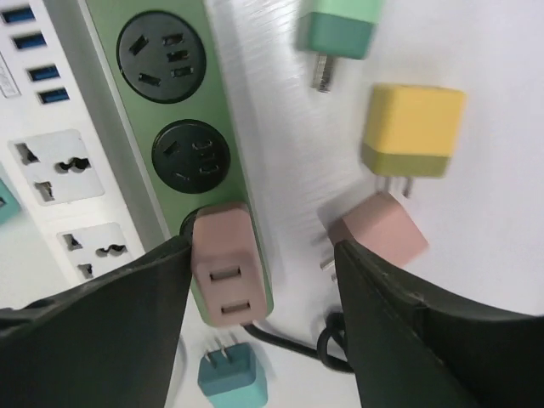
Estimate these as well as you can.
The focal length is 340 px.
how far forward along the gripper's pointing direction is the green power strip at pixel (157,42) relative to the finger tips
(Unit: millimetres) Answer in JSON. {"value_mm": 55}
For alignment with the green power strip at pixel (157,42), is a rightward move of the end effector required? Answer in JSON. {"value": false}
